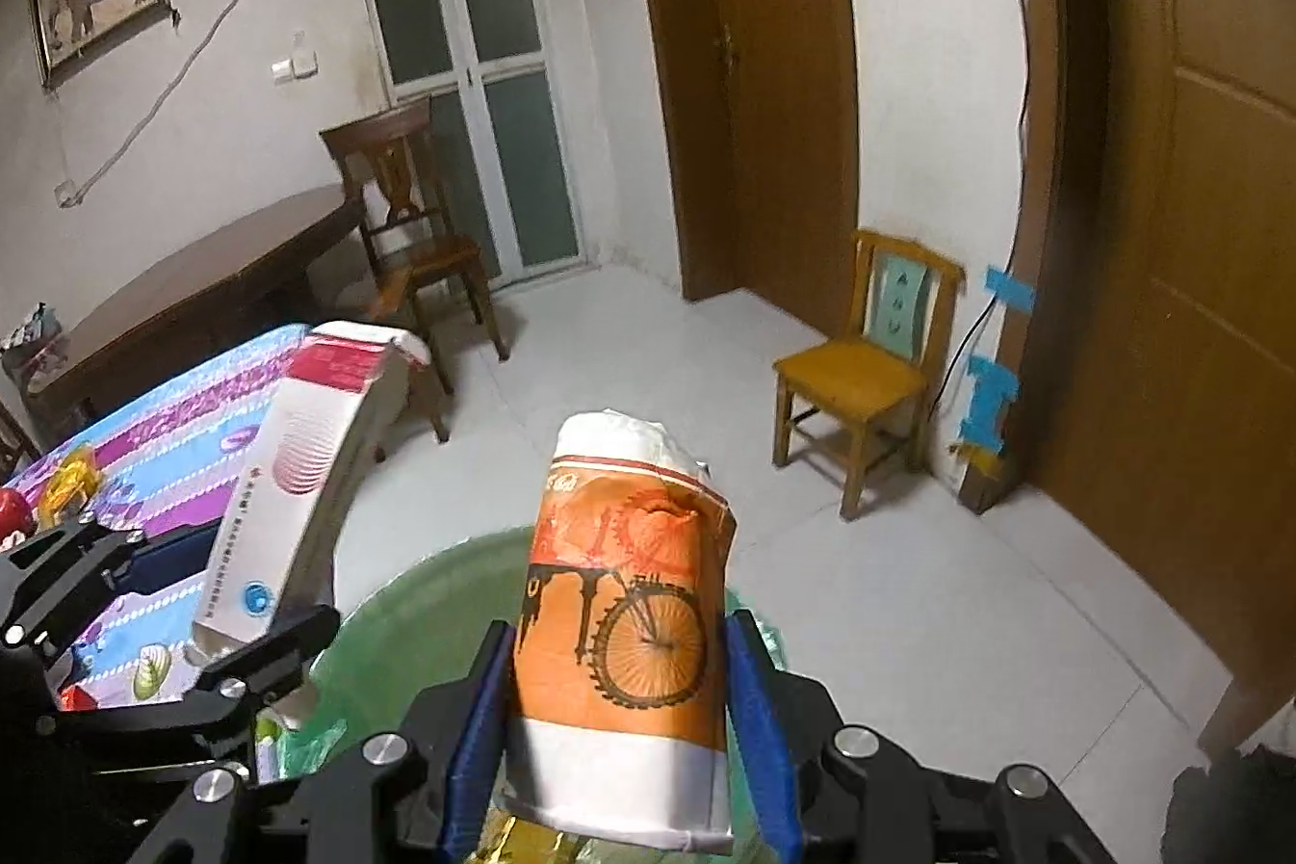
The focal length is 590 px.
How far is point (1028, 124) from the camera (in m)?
0.668
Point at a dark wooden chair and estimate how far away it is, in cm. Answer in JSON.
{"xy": [416, 241], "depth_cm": 207.6}
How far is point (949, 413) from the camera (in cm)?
115.0
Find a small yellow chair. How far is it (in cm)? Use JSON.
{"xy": [868, 366], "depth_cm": 117.2}
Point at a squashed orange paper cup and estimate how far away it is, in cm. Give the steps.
Location: (628, 617)
Edges: (517, 628), (722, 633)
Size in pixels = sqrt((722 - 517)^2 + (633 - 628)^2) = 205 px
Actual size ≈ 4.0 cm
Depth = focal length * actual size / size in pixels = 590 * 4.0 / 205 = 11.5 cm
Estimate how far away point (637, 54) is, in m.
1.663
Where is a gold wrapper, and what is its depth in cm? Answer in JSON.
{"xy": [520, 857], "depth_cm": 24.6}
